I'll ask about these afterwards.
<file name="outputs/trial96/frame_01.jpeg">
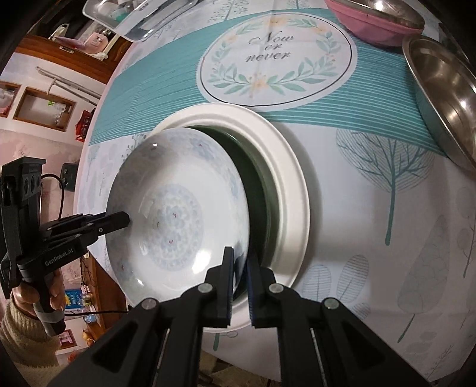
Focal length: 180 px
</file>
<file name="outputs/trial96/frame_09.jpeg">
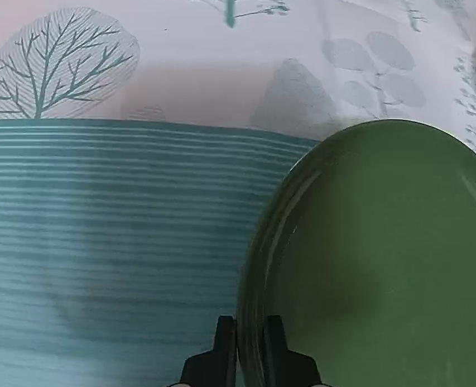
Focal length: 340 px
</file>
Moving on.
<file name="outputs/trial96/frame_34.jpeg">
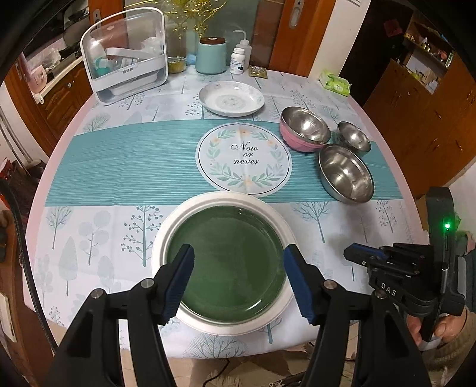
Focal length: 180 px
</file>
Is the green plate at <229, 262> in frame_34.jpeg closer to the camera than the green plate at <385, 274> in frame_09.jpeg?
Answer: no
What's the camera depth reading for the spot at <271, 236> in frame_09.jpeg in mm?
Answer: 124
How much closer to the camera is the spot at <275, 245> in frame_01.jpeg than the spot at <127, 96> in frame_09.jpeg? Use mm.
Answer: 40
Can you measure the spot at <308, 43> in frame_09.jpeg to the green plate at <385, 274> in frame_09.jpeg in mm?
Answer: 147
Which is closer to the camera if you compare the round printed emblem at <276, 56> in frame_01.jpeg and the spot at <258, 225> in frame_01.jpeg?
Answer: spot at <258, 225> in frame_01.jpeg
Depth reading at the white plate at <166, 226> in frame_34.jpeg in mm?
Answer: 267
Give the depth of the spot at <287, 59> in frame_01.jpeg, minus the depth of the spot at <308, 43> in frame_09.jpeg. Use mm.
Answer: -58
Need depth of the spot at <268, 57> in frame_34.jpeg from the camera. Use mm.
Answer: 597
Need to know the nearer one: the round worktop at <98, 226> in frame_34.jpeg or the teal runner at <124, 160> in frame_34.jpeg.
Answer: round worktop
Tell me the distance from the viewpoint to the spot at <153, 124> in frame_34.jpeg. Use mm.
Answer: 389
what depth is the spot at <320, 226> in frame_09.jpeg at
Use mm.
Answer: 136
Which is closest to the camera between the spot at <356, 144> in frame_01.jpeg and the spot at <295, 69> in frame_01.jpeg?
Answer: spot at <356, 144> in frame_01.jpeg
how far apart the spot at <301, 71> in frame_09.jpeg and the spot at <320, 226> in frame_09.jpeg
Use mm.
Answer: 102
